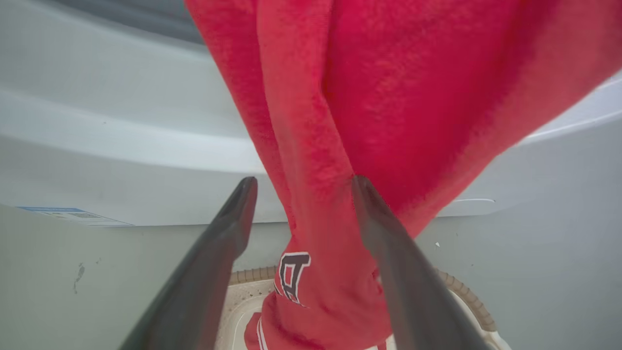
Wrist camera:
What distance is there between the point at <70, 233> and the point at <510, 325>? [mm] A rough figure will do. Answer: 687 mm
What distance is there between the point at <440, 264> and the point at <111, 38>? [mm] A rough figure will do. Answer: 451 mm
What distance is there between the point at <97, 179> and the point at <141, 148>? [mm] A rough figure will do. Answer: 80 mm
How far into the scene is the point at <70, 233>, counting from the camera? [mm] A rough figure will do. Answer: 371 mm
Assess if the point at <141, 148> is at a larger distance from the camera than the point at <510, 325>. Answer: no
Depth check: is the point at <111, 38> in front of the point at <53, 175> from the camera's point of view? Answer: yes
